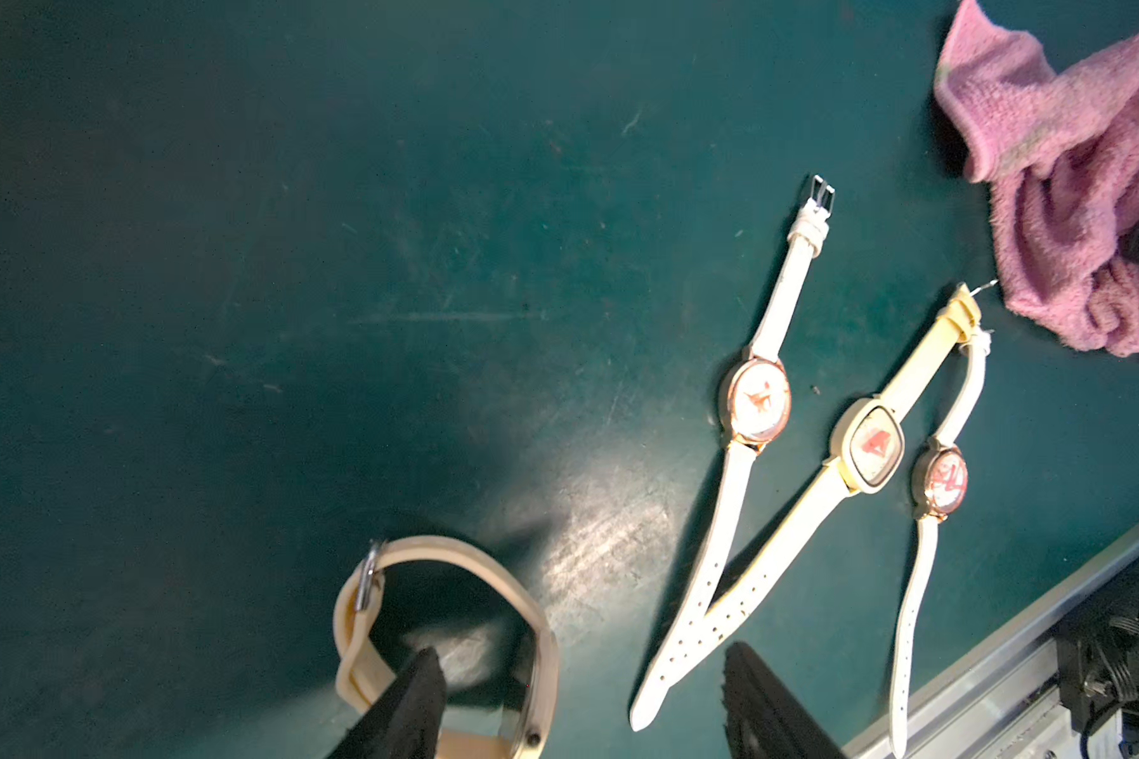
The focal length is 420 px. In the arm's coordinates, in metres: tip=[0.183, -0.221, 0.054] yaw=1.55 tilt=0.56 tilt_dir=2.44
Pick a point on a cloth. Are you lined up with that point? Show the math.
Cloth: pixel (1082, 142)
Where the gripper would land: (531, 573)
Offset right in the picture ≈ 0.264 m
Offset up in the picture ≈ 0.167 m
Picture right, in the arm's axes = (cos(yaw), sin(yaw)) = (cos(1.55), sin(1.55)) = (0.021, 1.000)
Picture up, in the arm's axes = (-sin(yaw), cos(yaw)) = (-1.000, 0.021)
Move = offset right * picture right + offset up * picture up = 0.264 * (0.021, 1.000) + 0.167 * (-1.000, 0.021) = (-0.161, 0.268) m
Target = tip + move = (0.183, -0.221) + (-0.161, 0.268) = (0.022, 0.047) m
Length of the move = sqrt((-0.161)^2 + 0.268^2) = 0.313 m
Lined up (within 0.02 m)? 0.313 >= 0.02, so no
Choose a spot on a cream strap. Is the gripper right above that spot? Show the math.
Cream strap: pixel (364, 675)
Where the gripper would land: (531, 573)
Offset right in the picture ≈ -0.048 m
Offset up in the picture ≈ -0.015 m
Picture right, in the arm's axes = (cos(yaw), sin(yaw)) = (cos(1.55), sin(1.55)) = (0.021, 1.000)
Picture up, in the arm's axes = (-sin(yaw), cos(yaw)) = (-1.000, 0.021)
Move = offset right * picture right + offset up * picture up = -0.048 * (0.021, 1.000) + (-0.015) * (-1.000, 0.021) = (0.014, -0.048) m
Target = tip + move = (0.183, -0.221) + (0.014, -0.048) = (0.197, -0.269) m
Length of the move = sqrt(0.014^2 + (-0.048)^2) = 0.050 m
Lined up (within 0.02 m)? 0.050 >= 0.02, so no
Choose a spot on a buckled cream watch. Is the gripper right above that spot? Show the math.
Buckled cream watch: pixel (753, 401)
Where the gripper would land: (531, 573)
Offset right in the picture ≈ 0.080 m
Offset up in the picture ≈ 0.052 m
Picture right, in the arm's axes = (cos(yaw), sin(yaw)) = (cos(1.55), sin(1.55)) = (0.021, 1.000)
Picture up, in the arm's axes = (-sin(yaw), cos(yaw)) = (-1.000, 0.021)
Move = offset right * picture right + offset up * picture up = 0.080 * (0.021, 1.000) + 0.052 * (-1.000, 0.021) = (-0.050, 0.081) m
Target = tip + move = (0.183, -0.221) + (-0.050, 0.081) = (0.133, -0.140) m
Length of the move = sqrt((-0.050)^2 + 0.081^2) = 0.095 m
Lined up (within 0.02 m)? 0.095 >= 0.02, so no
